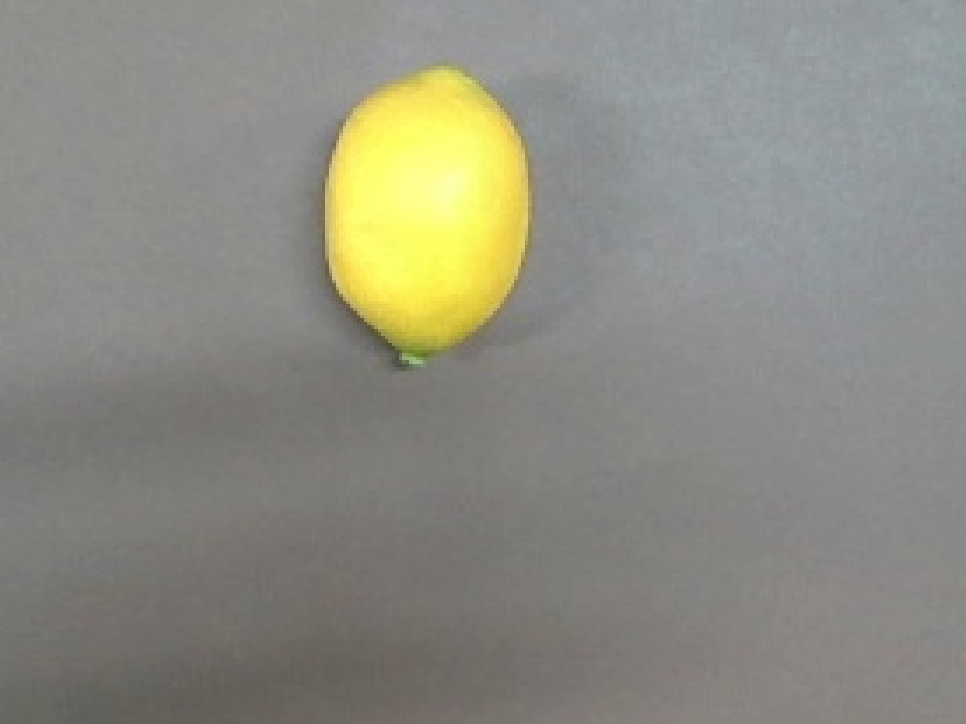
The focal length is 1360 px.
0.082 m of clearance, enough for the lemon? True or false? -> True.
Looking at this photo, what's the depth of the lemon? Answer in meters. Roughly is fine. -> 0.40 m.
